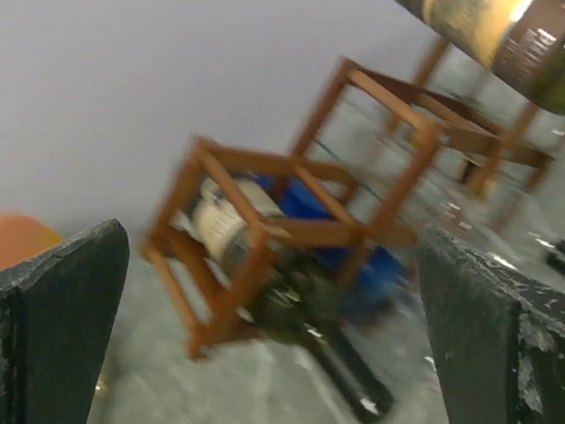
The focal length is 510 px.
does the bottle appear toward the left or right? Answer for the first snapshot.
right

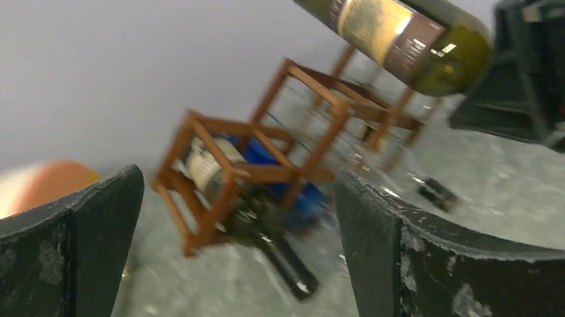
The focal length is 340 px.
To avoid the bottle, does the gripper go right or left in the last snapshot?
left

